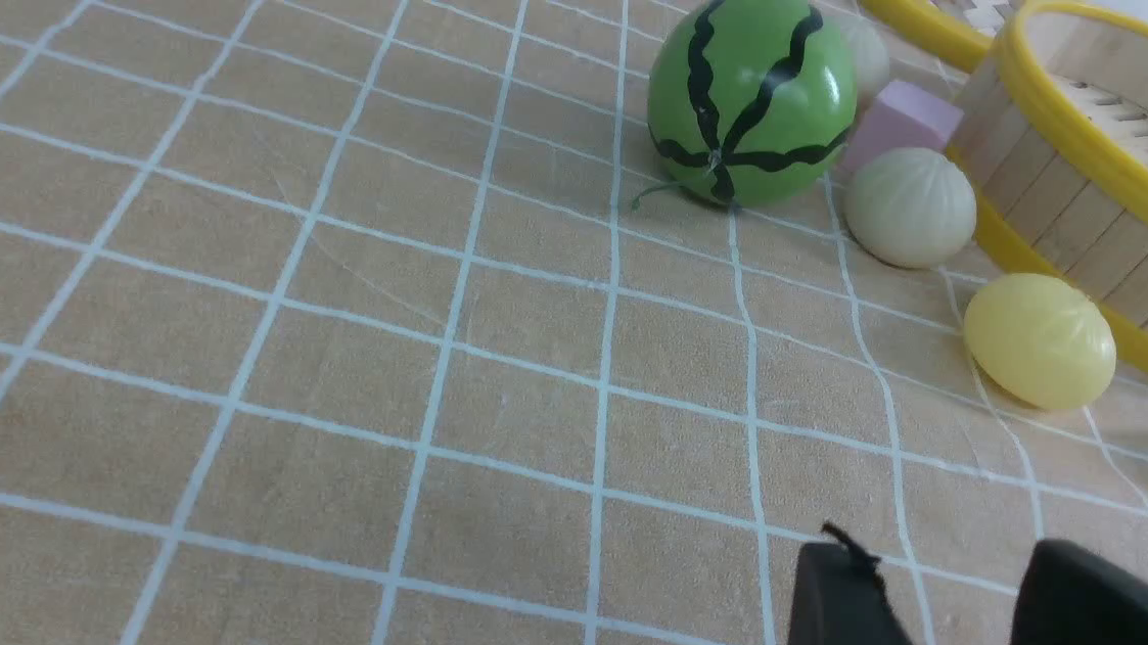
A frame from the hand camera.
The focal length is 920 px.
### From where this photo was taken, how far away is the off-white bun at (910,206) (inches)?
Looks like 14.3 inches.

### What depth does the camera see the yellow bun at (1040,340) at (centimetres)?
32.2 centimetres or so.

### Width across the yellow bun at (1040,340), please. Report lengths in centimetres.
5.4 centimetres or so.

